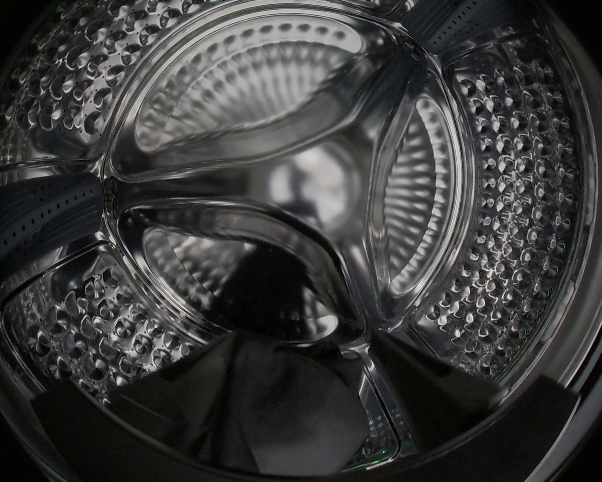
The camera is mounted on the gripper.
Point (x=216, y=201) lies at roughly 15.7 cm from the camera.
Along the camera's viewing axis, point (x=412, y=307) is 23.4 cm out.
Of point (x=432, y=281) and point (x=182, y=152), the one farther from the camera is point (x=432, y=281).
